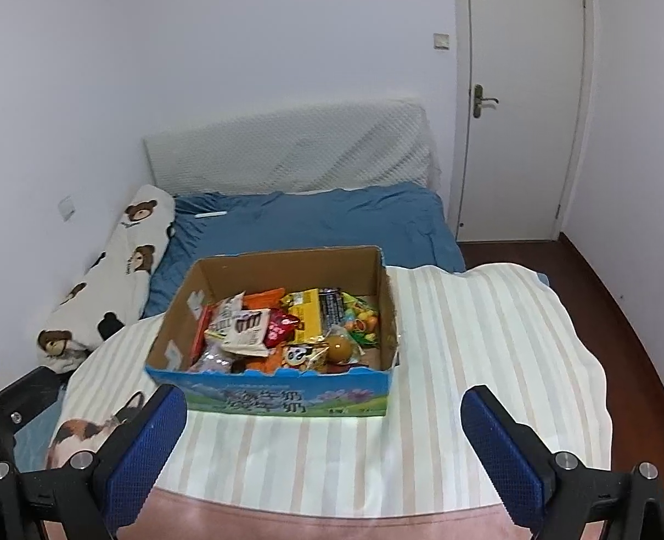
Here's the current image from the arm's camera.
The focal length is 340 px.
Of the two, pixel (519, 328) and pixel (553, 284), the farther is pixel (553, 284).
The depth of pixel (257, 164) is 1754mm.
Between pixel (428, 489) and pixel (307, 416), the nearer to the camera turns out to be pixel (428, 489).
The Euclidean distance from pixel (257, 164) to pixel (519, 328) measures 1598mm.
